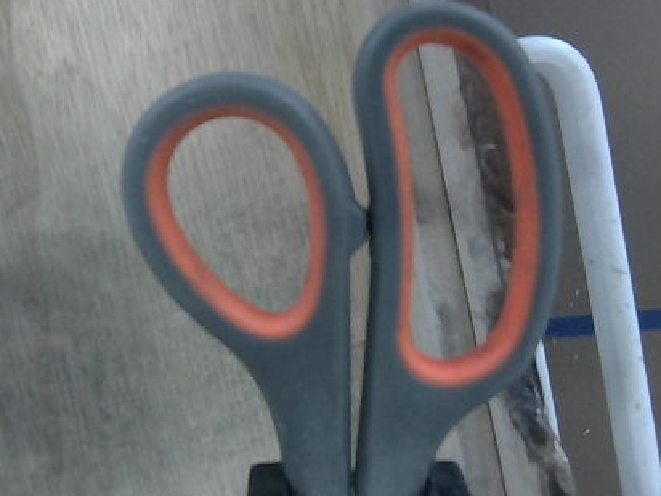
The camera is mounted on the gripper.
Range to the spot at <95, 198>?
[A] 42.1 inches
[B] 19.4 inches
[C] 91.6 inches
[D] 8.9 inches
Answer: [D]
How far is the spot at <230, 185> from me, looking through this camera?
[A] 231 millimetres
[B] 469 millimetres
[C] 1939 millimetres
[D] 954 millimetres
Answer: [A]
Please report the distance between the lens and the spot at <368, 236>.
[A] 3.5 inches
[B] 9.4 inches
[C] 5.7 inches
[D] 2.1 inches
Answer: [C]
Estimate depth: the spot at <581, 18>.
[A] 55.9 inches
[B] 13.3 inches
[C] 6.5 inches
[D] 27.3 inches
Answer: [B]
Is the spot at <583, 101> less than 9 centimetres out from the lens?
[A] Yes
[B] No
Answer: [B]
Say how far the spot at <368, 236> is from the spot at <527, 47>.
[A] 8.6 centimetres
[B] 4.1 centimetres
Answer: [A]
